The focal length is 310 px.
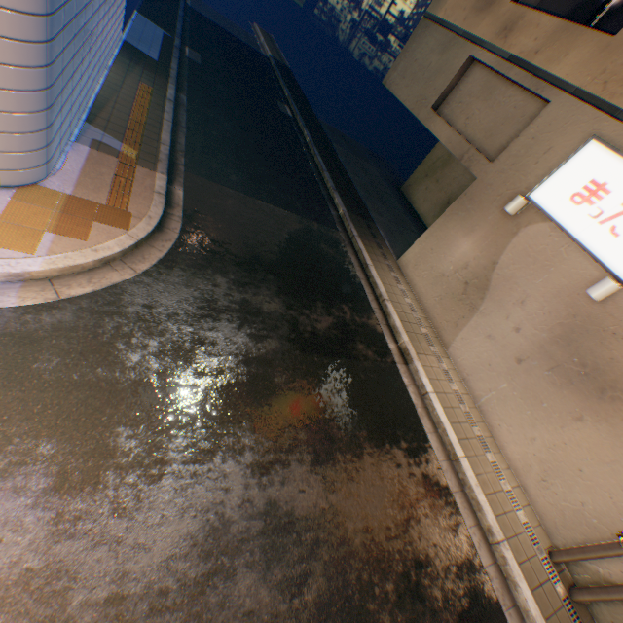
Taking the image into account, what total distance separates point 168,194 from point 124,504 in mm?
5870

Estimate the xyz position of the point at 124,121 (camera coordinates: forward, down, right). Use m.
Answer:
(7.24, -4.42, -4.35)

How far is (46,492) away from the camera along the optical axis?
3006 mm

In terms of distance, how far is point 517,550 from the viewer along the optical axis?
5.45 metres

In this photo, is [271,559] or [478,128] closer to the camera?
[271,559]

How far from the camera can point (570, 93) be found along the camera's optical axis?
7.09 metres

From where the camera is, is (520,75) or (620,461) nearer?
(620,461)

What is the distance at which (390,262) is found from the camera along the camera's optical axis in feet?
34.1

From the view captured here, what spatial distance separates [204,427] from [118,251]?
10.1 feet

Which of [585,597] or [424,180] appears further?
[424,180]

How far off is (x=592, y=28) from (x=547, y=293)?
6.14m

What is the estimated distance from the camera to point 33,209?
457 cm

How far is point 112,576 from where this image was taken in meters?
2.89

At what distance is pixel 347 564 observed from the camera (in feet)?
13.3

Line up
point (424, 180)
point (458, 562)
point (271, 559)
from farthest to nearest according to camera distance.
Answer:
point (424, 180), point (458, 562), point (271, 559)

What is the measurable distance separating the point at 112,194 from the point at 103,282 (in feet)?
6.47

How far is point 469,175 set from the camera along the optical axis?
45.8ft

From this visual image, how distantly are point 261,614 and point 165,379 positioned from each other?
288 cm

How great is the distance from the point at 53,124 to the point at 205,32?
58.6 ft

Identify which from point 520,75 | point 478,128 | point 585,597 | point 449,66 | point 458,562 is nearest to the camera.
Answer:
point 458,562

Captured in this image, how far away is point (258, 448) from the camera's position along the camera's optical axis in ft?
14.3

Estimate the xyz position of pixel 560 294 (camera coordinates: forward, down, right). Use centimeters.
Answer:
(661, -36, 528)

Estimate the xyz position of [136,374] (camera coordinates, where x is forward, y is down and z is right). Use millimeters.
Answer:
(4117, 830, -2309)
